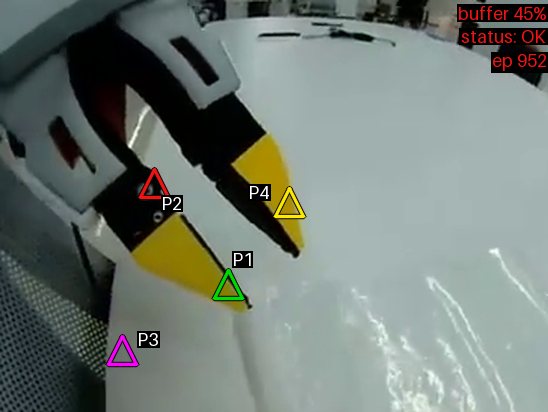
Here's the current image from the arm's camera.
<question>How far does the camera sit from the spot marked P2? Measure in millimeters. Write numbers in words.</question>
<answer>One hundred nine millimetres</answer>
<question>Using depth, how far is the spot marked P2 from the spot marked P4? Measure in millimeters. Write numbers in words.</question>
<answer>Fifty-three millimetres</answer>
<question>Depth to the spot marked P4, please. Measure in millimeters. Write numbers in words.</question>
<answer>One hundred twenty-eight millimetres</answer>
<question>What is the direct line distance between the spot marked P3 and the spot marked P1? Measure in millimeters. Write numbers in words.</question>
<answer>One hundred eleven millimetres</answer>
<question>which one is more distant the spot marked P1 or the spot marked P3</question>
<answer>The spot marked P3</answer>
